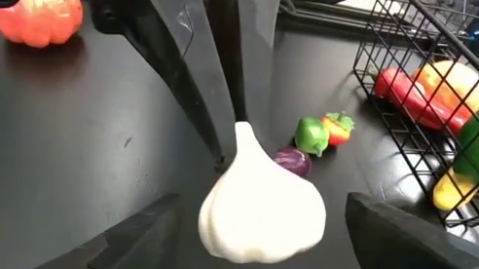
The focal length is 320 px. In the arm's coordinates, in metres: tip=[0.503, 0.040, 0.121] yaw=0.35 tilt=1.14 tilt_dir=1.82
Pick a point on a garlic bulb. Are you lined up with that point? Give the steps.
Garlic bulb: pixel (263, 211)
Where the gripper would land if lowered straight down: (273, 209)
Gap right in the picture ≈ -0.007 m
Gap up in the picture ≈ -0.010 m
Picture right, in the arm's axes = (cos(yaw), sin(yaw)) = (cos(0.35), sin(0.35)) = (0.939, 0.343)
Picture up, in the arm's axes = (-sin(yaw), cos(yaw)) = (-0.343, 0.939)
Move = gap right × picture right + gap up × picture up = -0.007 × (0.939, 0.343) + (-0.010) × (-0.343, 0.939) = (-0.003, -0.012) m
New position = tip + move = (0.503, 0.040) + (-0.003, -0.012) = (0.500, 0.028) m
Length of the move = √((-0.003)² + (-0.012)²) = 0.012 m
Lined up (within 0.02 m)? 0.012 < 0.02, so yes
